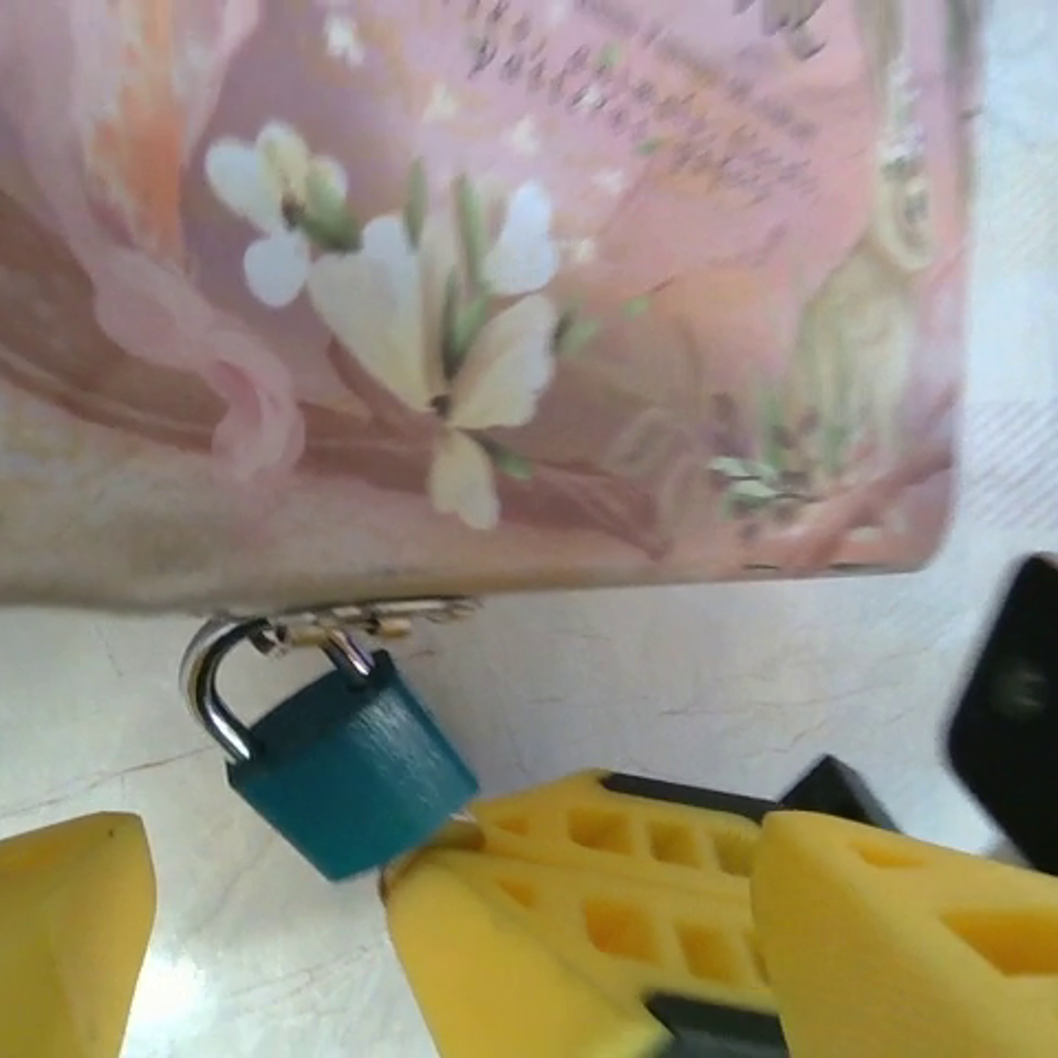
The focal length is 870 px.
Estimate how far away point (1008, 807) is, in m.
0.14
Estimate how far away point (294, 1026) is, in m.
0.17
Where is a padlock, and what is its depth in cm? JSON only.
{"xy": [353, 772], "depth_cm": 10.7}
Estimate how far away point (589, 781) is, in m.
0.15
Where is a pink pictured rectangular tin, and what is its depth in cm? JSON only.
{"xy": [162, 303], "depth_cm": 5.6}
